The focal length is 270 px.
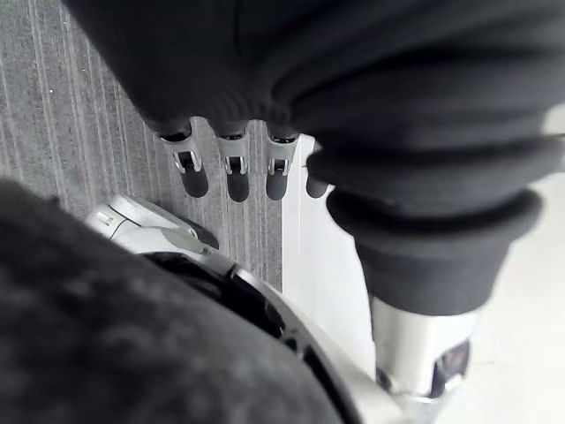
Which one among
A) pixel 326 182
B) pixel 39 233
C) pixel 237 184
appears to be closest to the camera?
pixel 39 233

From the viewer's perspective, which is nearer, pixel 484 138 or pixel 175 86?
pixel 484 138

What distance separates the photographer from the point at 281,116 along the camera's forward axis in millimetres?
71

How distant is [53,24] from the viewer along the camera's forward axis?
0.383 meters

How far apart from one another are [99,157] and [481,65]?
555 millimetres

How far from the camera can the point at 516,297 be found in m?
0.275

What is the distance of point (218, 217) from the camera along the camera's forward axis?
0.613 metres

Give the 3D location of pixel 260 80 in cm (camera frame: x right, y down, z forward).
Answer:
(-0.7, -3.1, 6.1)

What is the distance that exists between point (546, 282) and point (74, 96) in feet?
2.136

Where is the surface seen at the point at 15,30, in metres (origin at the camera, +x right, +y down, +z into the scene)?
(-0.395, -0.270, 0.369)

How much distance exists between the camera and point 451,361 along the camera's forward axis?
7.5 centimetres

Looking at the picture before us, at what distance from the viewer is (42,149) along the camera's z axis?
0.434 metres

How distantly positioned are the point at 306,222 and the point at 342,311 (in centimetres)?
23.8

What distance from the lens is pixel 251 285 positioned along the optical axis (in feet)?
0.266

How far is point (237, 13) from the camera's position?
48 millimetres

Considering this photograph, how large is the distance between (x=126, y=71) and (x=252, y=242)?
61.2 centimetres

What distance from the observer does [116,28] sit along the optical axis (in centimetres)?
5.6

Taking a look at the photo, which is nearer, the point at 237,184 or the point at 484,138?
the point at 484,138

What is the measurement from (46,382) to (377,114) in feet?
0.196

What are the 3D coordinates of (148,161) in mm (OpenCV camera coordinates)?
(-260, -106, 490)

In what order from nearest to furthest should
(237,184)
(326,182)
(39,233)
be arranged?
(39,233), (326,182), (237,184)

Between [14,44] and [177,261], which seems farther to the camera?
[14,44]

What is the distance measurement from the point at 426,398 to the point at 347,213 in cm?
5.9
